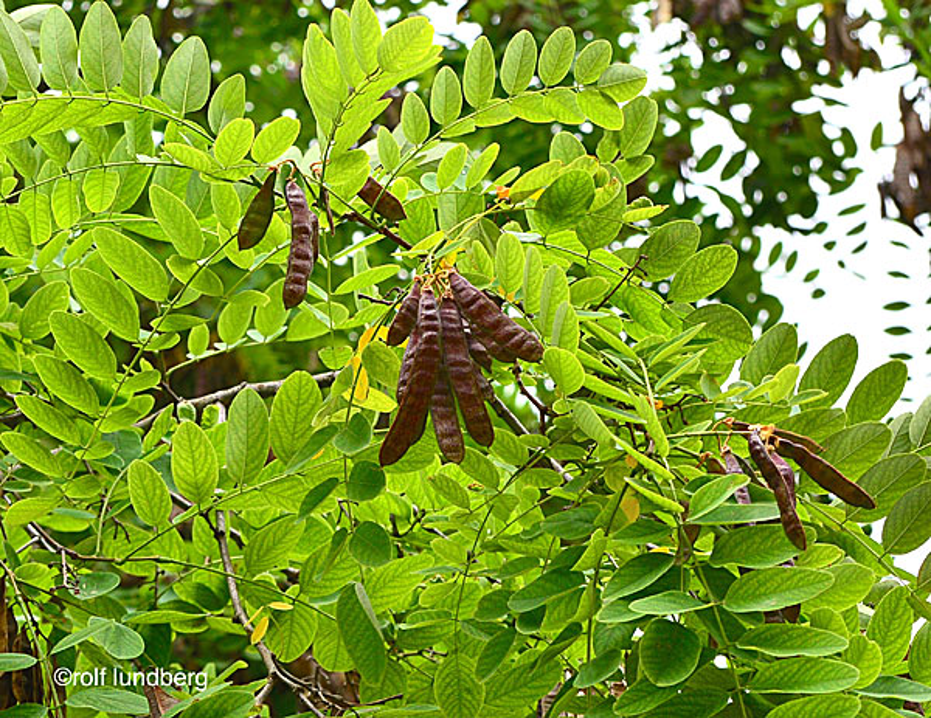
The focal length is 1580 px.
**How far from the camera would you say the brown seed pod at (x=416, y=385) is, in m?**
About 0.662 m.

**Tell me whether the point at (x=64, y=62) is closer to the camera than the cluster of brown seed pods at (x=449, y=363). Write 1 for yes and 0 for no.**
0

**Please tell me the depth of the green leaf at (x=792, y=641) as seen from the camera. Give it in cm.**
Roughly 65.9 cm.

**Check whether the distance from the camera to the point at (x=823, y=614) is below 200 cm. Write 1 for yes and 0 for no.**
1

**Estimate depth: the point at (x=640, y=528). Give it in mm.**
701 mm, roughly.

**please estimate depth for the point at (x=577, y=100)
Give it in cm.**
It's 86.1 cm away.

